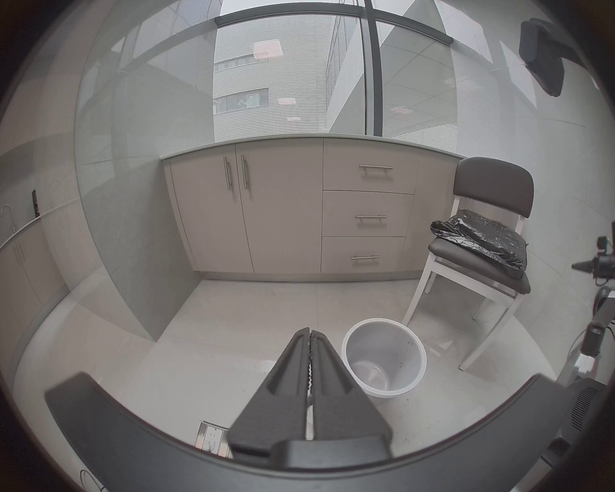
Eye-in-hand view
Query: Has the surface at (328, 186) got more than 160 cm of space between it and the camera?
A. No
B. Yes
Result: A
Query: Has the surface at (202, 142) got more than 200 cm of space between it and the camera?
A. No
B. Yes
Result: A
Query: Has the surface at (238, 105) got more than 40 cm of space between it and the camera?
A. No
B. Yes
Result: B
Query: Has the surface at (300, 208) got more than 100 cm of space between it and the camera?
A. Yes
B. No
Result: B
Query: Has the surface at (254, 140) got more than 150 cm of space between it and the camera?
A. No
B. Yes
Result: A
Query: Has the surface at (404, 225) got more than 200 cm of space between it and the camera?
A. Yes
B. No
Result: B
